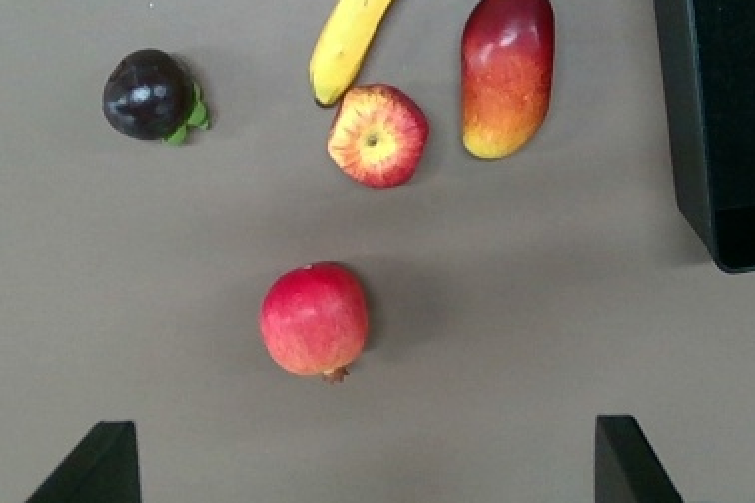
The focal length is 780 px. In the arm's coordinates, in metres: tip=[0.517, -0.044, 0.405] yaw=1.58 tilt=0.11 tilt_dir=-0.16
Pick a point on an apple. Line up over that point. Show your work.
Apple: at (378, 134)
Going straight down, the gripper lands at: (415, 132)
Offset right in the image ≈ -0.025 m
Offset up in the image ≈ -0.001 m
Image right, in the arm's axes = (cos(yaw), sin(yaw)) = (cos(1.58), sin(1.58)) = (-0.009, 1.000)
Image up, in the arm's axes = (-sin(yaw), cos(yaw)) = (-1.000, -0.009)
Move = offset right · image right + offset up · image up = -0.025 · (-0.009, 1.000) + (-0.001) · (-1.000, -0.009) = (0.001, -0.025) m
Target = tip + move = (0.517, -0.044) + (0.001, -0.025) = (0.518, -0.069) m
Distance to move = √(0.001² + (-0.025)²) = 0.025 m
Lined up to begin with (within 0.02 m)? 0.025 ≥ 0.02, so no
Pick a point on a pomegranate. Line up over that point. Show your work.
Pomegranate: at (316, 304)
Going straight down, the gripper lands at: (415, 132)
Offset right in the image ≈ -0.072 m
Offset up in the image ≈ -0.119 m
Image right, in the arm's axes = (cos(yaw), sin(yaw)) = (cos(1.58), sin(1.58)) = (-0.009, 1.000)
Image up, in the arm's axes = (-sin(yaw), cos(yaw)) = (-1.000, -0.009)
Move = offset right · image right + offset up · image up = -0.072 · (-0.009, 1.000) + (-0.119) · (-1.000, -0.009) = (0.120, -0.071) m
Target = tip + move = (0.517, -0.044) + (0.120, -0.071) = (0.637, -0.115) m
Distance to move = √(0.120² + (-0.071)²) = 0.139 m
Lined up to begin with (within 0.02 m)? 0.139 ≥ 0.02, so no
